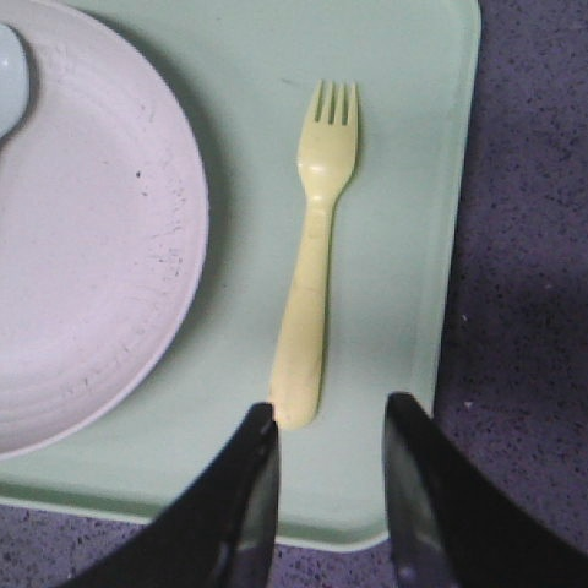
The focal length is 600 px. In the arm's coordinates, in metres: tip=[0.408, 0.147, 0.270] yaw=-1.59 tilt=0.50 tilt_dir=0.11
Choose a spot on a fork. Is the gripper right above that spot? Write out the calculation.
Fork: pixel (330, 129)
Going straight down, the gripper lands at: (364, 398)
Gap right in the picture ~ -0.011 m
Gap up in the picture ~ 0.120 m
Picture right, in the arm's axes = (cos(yaw), sin(yaw)) = (cos(-1.59), sin(-1.59)) = (-0.019, -1.000)
Picture up, in the arm's axes = (-sin(yaw), cos(yaw)) = (1.000, -0.019)
Move = gap right * picture right + gap up * picture up = -0.011 * (-0.019, -1.000) + 0.120 * (1.000, -0.019) = (0.120, 0.009) m
New position = tip + move = (0.408, 0.147) + (0.120, 0.009) = (0.528, 0.156) m
Distance to move = sqrt(0.120**2 + 0.009**2) = 0.120 m
Lined up (within 0.02 m)? 0.120 >= 0.02, so no
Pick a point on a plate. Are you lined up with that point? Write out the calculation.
Plate: pixel (93, 245)
Going straight down, the gripper lands at: (364, 398)
Gap right in the picture ~ -0.118 m
Gap up in the picture ~ 0.071 m
Picture right, in the arm's axes = (cos(yaw), sin(yaw)) = (cos(-1.59), sin(-1.59)) = (-0.019, -1.000)
Picture up, in the arm's axes = (-sin(yaw), cos(yaw)) = (1.000, -0.019)
Move = gap right * picture right + gap up * picture up = -0.118 * (-0.019, -1.000) + 0.071 * (1.000, -0.019) = (0.073, 0.117) m
New position = tip + move = (0.408, 0.147) + (0.073, 0.117) = (0.481, 0.264) m
Distance to move = sqrt(0.073**2 + 0.117**2) = 0.138 m
Lined up (within 0.02 m)? 0.138 >= 0.02, so no
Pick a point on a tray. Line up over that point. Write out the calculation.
Tray: pixel (243, 61)
Going straight down, the gripper lands at: (364, 398)
Gap right in the picture ~ -0.052 m
Gap up in the picture ~ 0.155 m
Picture right, in the arm's axes = (cos(yaw), sin(yaw)) = (cos(-1.59), sin(-1.59)) = (-0.019, -1.000)
Picture up, in the arm's axes = (-sin(yaw), cos(yaw)) = (1.000, -0.019)
Move = gap right * picture right + gap up * picture up = -0.052 * (-0.019, -1.000) + 0.155 * (1.000, -0.019) = (0.156, 0.049) m
New position = tip + move = (0.408, 0.147) + (0.156, 0.049) = (0.564, 0.196) m
Distance to move = sqrt(0.156**2 + 0.049**2) = 0.164 m
Lined up before moving (within 0.02 m)? 0.164 >= 0.02, so no
